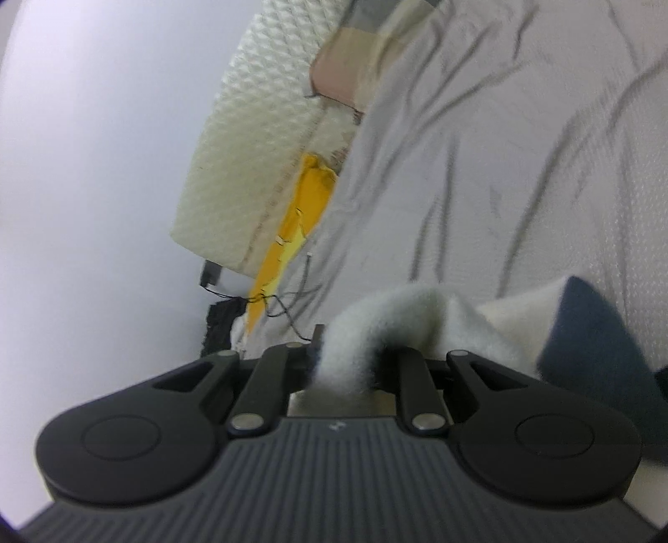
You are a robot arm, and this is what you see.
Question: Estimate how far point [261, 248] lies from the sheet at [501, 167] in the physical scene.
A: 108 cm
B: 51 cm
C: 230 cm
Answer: A

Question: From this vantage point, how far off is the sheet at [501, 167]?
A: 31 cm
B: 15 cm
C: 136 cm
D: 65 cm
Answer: A

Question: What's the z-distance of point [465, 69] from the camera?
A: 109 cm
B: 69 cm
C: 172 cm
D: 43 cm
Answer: D

